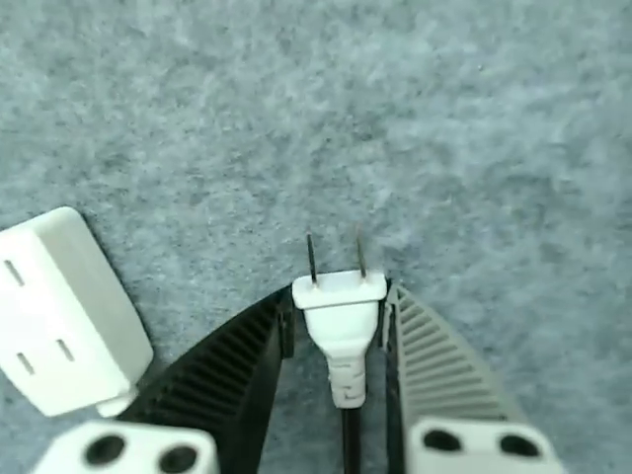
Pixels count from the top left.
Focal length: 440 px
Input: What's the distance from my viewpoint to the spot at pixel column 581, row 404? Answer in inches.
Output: 5.4 in.
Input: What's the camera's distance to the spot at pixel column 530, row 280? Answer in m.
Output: Approximately 0.123 m.
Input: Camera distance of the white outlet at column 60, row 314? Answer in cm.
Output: That's 10.7 cm.
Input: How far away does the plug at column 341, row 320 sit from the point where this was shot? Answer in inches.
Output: Somewhere near 4.6 in.
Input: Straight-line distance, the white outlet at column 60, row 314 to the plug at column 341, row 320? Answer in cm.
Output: About 6.9 cm apart.
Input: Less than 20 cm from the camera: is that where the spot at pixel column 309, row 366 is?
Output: Yes.
